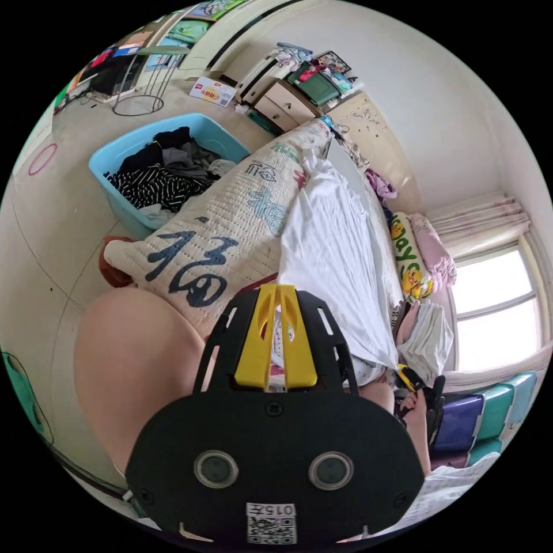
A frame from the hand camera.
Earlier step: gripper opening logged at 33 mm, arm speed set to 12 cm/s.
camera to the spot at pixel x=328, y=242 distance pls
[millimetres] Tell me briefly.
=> 332 mm from the camera.
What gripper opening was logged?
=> 33 mm
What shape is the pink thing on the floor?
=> A ring
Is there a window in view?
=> Yes, there is.
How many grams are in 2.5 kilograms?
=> There are 2,500 grams in 2.5 kilograms.
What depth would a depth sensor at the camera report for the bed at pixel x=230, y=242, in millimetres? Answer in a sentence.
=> It's 184 mm away.
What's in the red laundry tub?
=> The tub is light blue, not red, and it holds a pile of mostly dark clothes.
